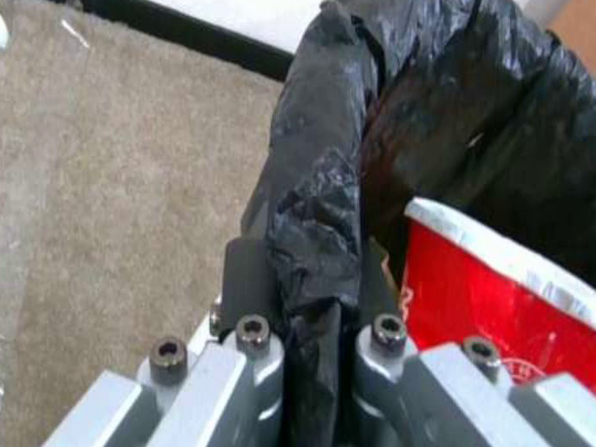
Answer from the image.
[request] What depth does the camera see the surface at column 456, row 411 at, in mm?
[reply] about 77 millimeters
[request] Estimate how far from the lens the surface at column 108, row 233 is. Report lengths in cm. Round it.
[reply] about 55 centimeters
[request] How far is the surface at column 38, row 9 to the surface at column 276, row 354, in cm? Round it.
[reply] about 76 centimeters
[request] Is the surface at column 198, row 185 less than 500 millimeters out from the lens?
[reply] no
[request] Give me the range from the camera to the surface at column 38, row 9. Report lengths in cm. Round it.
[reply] about 66 centimeters
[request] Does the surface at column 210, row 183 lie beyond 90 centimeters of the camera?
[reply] no
